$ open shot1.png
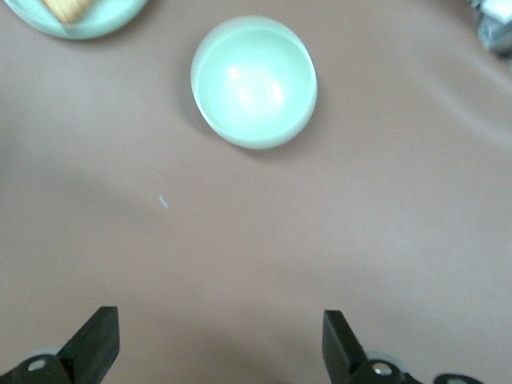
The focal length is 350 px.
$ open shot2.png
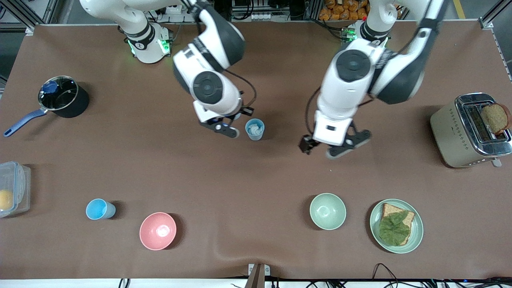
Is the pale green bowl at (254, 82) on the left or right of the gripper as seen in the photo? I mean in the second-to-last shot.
right
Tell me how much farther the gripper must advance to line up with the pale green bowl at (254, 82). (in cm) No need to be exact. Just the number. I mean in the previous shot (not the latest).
28
